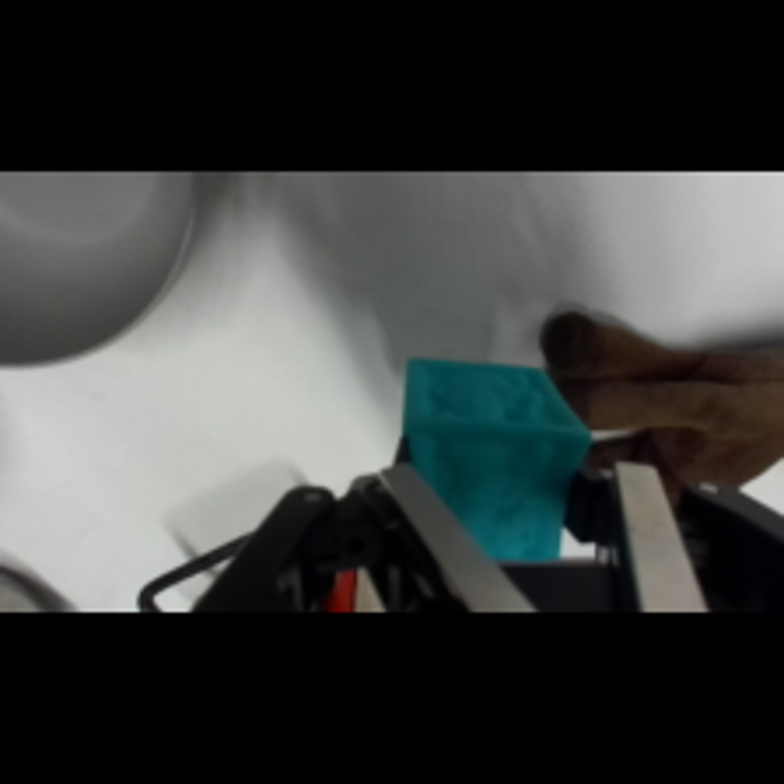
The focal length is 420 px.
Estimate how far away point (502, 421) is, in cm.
12.7
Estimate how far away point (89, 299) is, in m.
0.192
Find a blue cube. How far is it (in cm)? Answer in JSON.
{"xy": [491, 460], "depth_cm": 12.8}
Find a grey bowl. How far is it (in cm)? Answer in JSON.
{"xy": [78, 264], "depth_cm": 20.4}
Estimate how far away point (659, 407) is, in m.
0.202
